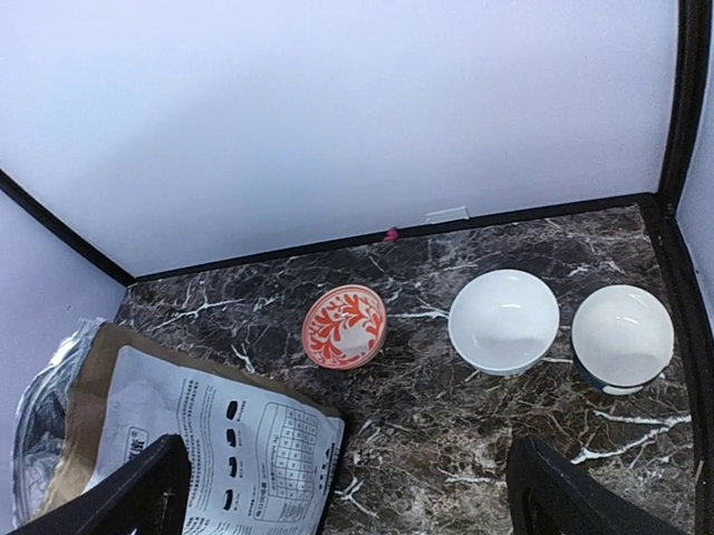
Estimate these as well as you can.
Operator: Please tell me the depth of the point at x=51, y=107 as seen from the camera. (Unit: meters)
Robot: 0.472
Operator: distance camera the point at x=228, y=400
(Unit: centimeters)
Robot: 31.2
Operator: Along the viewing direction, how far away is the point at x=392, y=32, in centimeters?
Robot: 35.1
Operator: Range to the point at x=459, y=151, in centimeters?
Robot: 46.9
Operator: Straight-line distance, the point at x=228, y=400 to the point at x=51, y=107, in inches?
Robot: 22.6
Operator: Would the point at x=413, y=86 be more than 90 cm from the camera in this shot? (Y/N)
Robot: N
